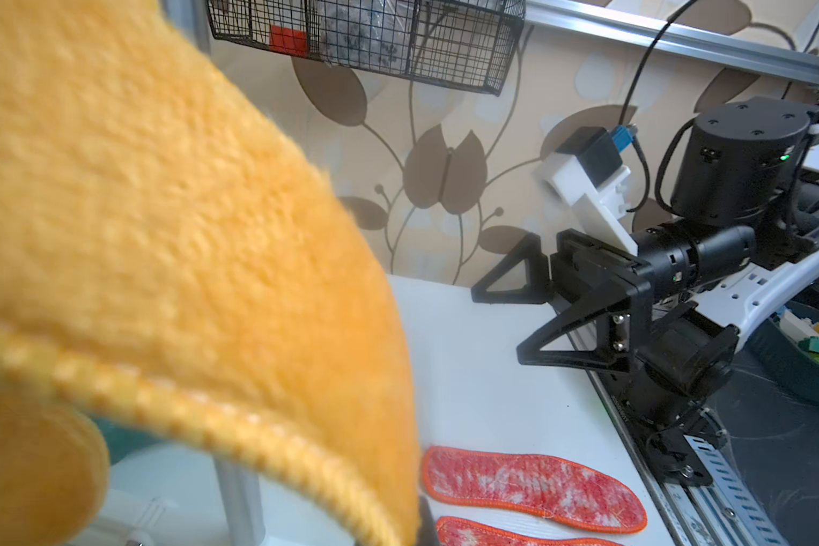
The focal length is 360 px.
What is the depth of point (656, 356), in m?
0.42
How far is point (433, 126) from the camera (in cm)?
61.1
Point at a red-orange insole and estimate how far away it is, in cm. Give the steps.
Location: (547, 486)
Edge pixels: (530, 513), (541, 455)
Apparent span = sqrt((541 - 530)^2 + (513 - 455)^2) = 59 px
Real span: about 6.4 cm
Depth = focal length * real span / apparent span = 360 * 6.4 / 59 = 39.1 cm
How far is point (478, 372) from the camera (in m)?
0.52
